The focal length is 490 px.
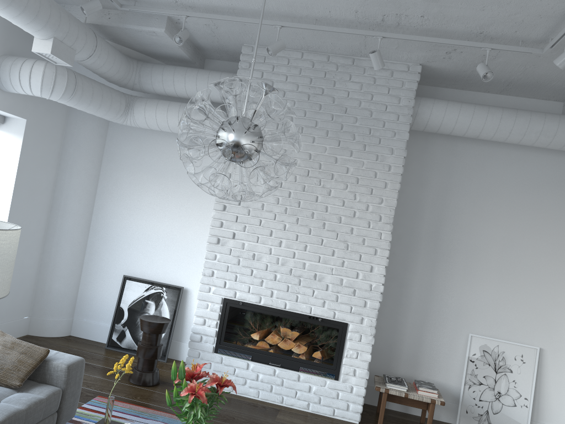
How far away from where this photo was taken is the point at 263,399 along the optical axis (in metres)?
4.43

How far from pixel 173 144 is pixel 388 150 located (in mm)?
2334

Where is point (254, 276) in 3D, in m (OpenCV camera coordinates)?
(-0.26, 0.59, 4.49)

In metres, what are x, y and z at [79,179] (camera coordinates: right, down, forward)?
(-2.17, -0.35, 5.24)

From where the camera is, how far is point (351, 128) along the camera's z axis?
4410mm

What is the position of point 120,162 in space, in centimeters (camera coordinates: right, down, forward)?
(-179, -55, 539)

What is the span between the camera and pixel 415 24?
359cm

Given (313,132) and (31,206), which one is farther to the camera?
(31,206)

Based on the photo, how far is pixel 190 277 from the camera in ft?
17.1

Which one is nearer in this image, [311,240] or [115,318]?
[311,240]

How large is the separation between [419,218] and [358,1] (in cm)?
226

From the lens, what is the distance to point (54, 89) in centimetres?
417

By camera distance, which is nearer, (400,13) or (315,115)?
(400,13)

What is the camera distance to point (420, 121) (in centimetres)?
447

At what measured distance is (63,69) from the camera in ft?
13.8

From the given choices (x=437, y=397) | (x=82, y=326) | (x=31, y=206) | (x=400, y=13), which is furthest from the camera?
(x=82, y=326)

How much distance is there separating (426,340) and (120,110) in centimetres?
376

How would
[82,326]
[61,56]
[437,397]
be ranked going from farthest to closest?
[82,326] → [437,397] → [61,56]

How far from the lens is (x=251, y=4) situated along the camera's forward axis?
3.74 meters

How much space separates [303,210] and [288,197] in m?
0.18

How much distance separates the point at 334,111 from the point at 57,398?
3118 millimetres

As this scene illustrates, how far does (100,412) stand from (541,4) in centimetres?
408

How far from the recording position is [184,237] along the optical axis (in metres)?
5.24
